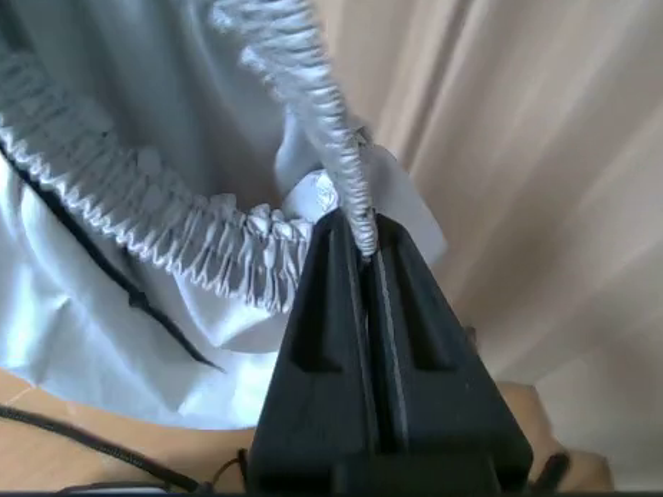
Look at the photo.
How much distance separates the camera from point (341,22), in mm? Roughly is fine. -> Approximately 724 millimetres
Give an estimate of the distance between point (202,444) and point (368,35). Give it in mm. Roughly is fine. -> Approximately 853 millimetres
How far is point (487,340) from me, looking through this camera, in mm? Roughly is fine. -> Approximately 1137 millimetres
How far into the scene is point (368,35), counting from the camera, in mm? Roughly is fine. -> Approximately 739 millimetres
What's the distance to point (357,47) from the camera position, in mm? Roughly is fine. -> Approximately 762 millimetres
